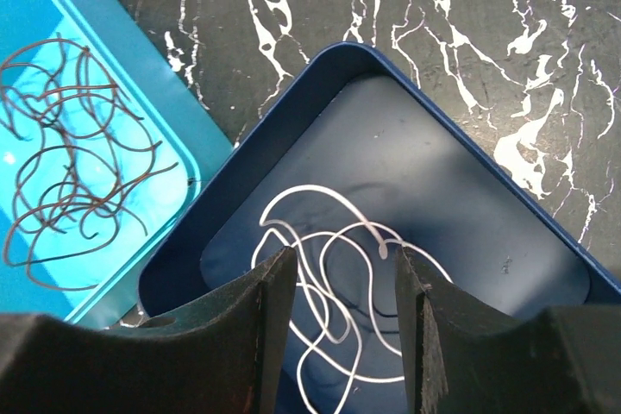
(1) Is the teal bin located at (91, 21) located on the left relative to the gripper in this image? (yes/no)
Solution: Yes
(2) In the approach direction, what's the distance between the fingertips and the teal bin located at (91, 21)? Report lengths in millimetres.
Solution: I'd say 129 mm.
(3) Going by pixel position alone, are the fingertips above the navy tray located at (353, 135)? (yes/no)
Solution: No.
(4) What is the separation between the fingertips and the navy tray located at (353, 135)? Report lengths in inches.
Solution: About 3.8 in.
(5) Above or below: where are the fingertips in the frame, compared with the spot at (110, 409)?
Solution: In the frame, the fingertips are above the spot at (110, 409).
